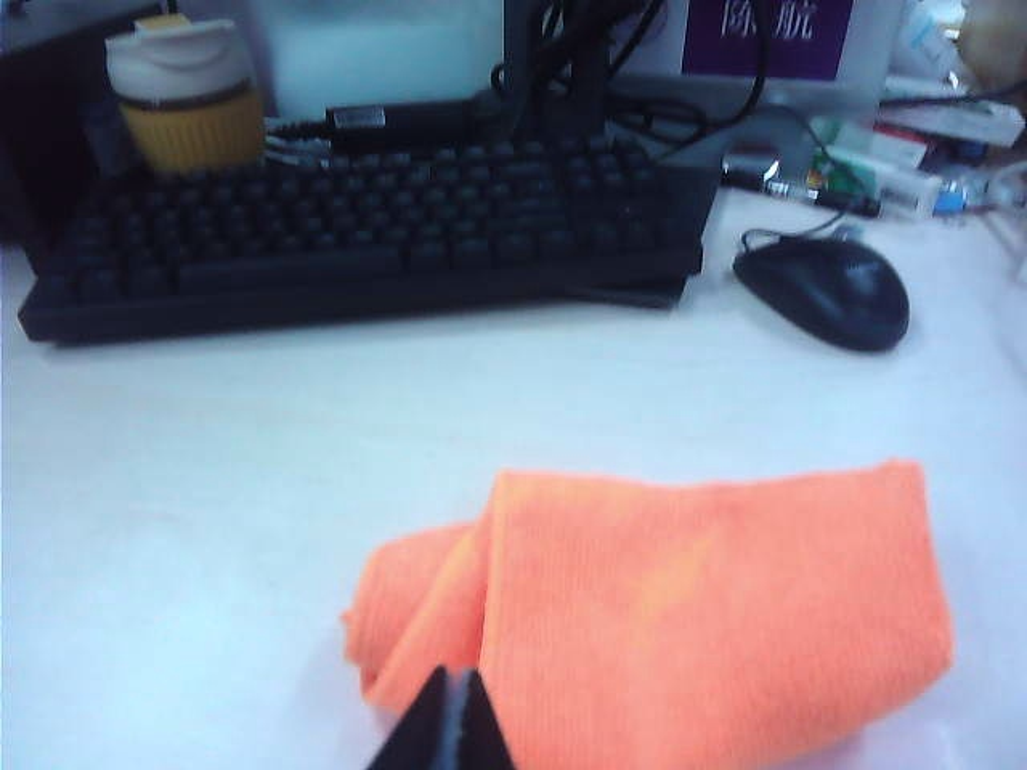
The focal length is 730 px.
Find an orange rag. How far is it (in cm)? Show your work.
Location: (647, 626)
Edge pixels: (349, 629), (947, 611)
Span in the image = √((947 − 349)² + (629 − 611)²) = 598 px
Physical span ≈ 16.5 cm
Distance from the camera = focal length × physical span / span in the image = 730 × 16.5 / 598 = 20.1 cm
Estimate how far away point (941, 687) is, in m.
0.229
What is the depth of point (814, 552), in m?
0.208
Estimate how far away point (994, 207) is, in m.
0.527
